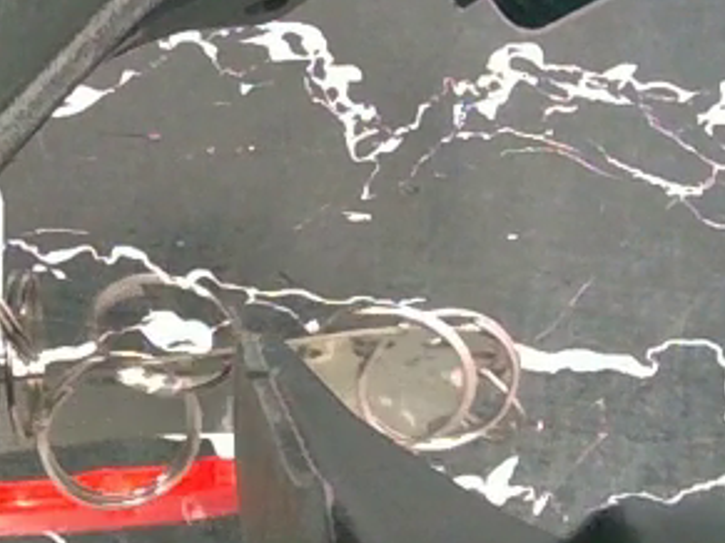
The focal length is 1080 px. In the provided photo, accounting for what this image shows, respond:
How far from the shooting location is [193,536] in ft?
0.920

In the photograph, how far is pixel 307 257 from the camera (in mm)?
316

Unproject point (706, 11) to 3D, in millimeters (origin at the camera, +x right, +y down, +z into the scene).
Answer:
(106, -83, 363)

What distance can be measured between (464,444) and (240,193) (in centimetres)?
9.7

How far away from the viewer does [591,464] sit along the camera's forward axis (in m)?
0.298

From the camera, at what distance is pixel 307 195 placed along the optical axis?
325mm

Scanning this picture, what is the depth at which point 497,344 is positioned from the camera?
310 mm

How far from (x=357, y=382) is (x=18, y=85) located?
0.195 m

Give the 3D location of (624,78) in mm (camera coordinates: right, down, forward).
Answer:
(78, -60, 350)

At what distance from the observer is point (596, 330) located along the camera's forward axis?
31.4cm

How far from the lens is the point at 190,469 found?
11.01 inches

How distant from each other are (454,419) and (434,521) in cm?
21.8

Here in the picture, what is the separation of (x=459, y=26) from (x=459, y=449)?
0.138 meters

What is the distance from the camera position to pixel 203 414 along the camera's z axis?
294 mm

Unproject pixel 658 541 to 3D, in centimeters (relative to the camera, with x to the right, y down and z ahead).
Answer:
(0.9, 0.8, 3.6)

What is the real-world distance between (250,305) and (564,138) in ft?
0.356

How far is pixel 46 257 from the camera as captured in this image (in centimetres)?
31.0
